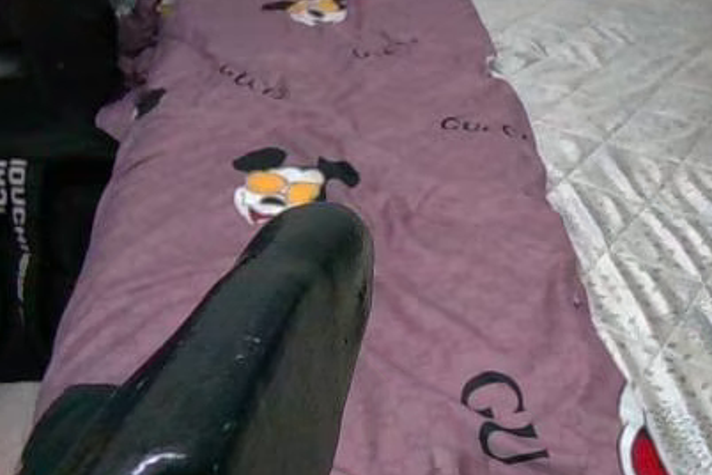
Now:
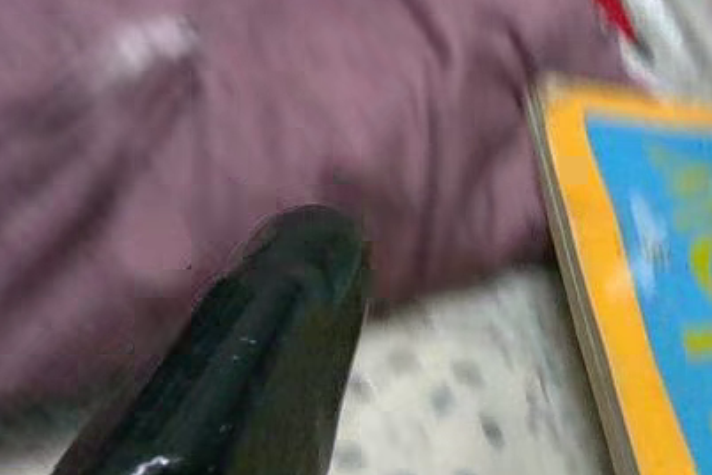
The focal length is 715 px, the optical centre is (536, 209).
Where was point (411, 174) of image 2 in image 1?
out of view
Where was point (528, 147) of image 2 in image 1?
out of view
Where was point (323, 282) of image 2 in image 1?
on the gripper
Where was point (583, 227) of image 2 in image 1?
out of view
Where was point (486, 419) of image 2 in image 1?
out of view
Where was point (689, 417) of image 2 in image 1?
out of view
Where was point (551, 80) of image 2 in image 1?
out of view
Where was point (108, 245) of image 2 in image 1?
out of view
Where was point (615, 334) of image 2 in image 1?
out of view
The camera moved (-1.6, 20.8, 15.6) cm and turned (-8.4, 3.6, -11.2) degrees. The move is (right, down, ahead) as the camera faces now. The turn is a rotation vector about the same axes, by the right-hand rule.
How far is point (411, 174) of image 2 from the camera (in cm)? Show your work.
In image 1: out of view, so can't triangulate
Depth by eye ≈ 19.8 cm
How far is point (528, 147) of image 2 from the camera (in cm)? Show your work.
In image 1: out of view, so can't triangulate
Depth by eye ≈ 24.3 cm
